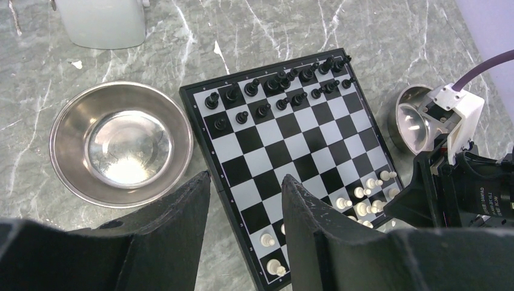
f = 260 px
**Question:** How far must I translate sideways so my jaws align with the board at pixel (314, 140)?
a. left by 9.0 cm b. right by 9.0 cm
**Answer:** b

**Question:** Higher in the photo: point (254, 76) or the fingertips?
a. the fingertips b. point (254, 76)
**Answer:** b

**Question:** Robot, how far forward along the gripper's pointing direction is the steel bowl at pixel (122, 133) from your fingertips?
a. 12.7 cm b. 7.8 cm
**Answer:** a

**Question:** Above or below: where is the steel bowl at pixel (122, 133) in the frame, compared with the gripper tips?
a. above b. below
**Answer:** a

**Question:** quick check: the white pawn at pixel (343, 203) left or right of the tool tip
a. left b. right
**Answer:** b

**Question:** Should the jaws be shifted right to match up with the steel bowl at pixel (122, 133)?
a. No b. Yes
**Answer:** a

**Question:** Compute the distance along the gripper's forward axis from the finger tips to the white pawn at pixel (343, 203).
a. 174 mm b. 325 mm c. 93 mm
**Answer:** c

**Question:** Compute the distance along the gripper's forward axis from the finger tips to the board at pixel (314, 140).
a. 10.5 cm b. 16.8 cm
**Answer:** b

